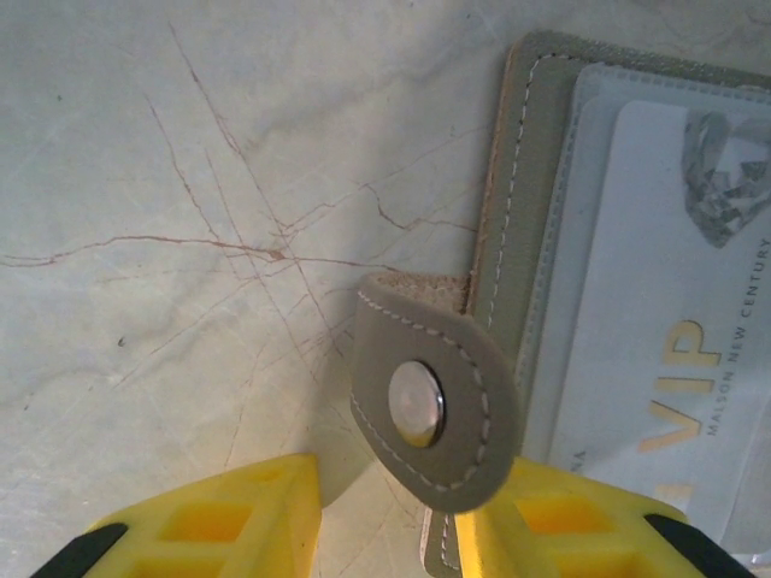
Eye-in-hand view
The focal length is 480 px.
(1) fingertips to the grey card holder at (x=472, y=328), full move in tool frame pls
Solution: Right 0.009 metres / up 0.047 metres / back 0.025 metres
